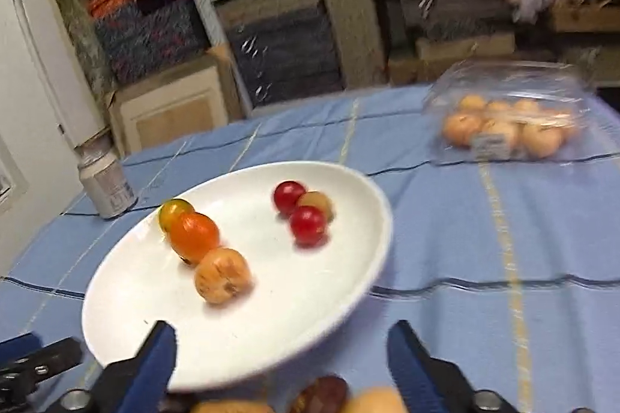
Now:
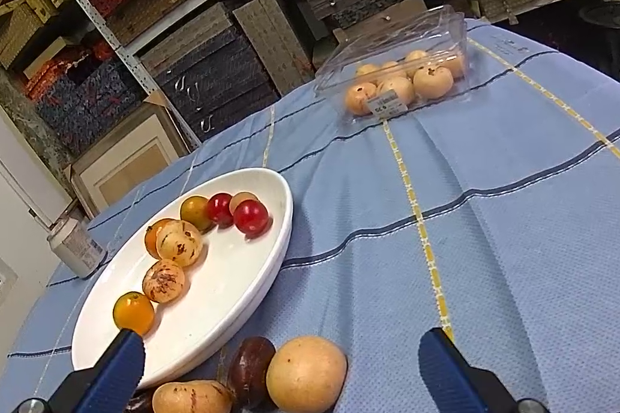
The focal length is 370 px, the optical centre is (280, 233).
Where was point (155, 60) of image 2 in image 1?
[231, 13]
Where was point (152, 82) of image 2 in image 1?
[221, 34]
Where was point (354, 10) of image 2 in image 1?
[445, 28]
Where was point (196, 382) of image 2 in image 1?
[250, 405]
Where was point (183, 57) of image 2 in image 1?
[260, 19]
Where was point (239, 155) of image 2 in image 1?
[311, 142]
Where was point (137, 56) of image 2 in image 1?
[214, 5]
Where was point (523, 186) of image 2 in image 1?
[616, 288]
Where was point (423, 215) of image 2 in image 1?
[519, 284]
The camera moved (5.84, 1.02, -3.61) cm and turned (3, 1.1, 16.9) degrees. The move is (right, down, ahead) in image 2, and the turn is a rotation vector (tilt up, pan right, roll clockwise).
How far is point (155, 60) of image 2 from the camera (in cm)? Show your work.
Same point in image 1: (231, 13)
Lens distortion: too large to triangulate
Depth ≈ 127.8 cm
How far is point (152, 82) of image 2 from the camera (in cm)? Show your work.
Same point in image 1: (221, 34)
Lens distortion: too large to triangulate
Depth ≈ 133.1 cm
